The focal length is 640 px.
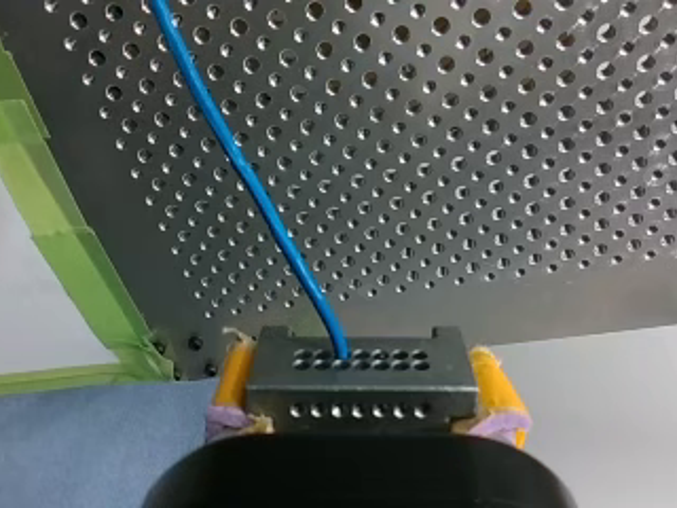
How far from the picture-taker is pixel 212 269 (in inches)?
17.15

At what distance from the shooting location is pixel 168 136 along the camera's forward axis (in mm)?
372

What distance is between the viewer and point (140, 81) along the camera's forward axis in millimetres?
353

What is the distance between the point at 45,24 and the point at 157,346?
0.240m

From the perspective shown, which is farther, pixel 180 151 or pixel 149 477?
pixel 149 477

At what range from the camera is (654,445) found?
0.744 m

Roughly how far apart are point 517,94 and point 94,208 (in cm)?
26.5

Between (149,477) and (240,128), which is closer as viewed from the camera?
(240,128)

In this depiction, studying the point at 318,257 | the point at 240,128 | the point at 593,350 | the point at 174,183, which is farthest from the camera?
the point at 593,350

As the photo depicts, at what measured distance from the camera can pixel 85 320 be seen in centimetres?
47.5

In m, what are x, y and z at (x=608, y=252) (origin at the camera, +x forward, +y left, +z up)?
(0.405, -0.173, 0.001)

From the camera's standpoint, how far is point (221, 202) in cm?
39.9

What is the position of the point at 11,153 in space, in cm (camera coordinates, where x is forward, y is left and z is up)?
(38.7, 19.4, 6.0)

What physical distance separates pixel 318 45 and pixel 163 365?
28.2cm

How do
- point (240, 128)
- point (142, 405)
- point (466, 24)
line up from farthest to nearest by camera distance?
point (142, 405) → point (240, 128) → point (466, 24)

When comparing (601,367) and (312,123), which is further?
(601,367)

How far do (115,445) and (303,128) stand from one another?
434 mm

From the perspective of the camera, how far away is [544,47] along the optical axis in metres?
0.327

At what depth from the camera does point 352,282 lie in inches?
17.11

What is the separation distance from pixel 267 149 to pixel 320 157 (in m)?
0.031

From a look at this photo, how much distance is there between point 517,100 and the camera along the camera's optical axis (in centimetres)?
34.5

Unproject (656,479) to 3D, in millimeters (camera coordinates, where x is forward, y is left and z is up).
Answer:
(761, -387, -274)

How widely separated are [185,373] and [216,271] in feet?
0.364
